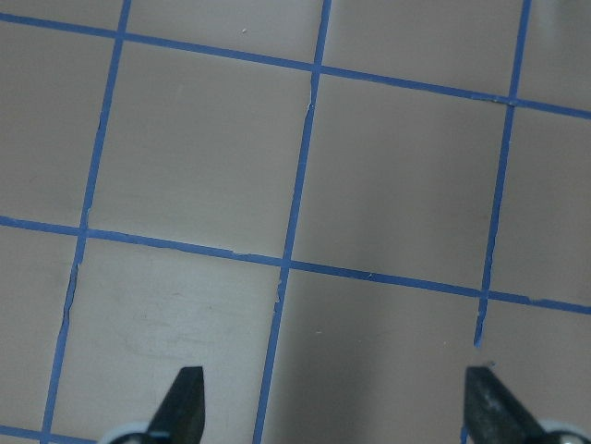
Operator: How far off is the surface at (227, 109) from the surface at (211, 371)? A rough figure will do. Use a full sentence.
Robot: A straight line from the surface at (211, 371) to the surface at (227, 109) would be 31 centimeters long.
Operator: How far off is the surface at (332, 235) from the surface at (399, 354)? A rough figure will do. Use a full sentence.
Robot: A straight line from the surface at (399, 354) to the surface at (332, 235) would be 16 centimeters long.
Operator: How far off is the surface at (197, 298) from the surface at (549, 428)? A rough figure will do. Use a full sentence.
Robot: A straight line from the surface at (549, 428) to the surface at (197, 298) would be 45 centimeters long.
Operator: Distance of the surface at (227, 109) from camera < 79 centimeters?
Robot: yes
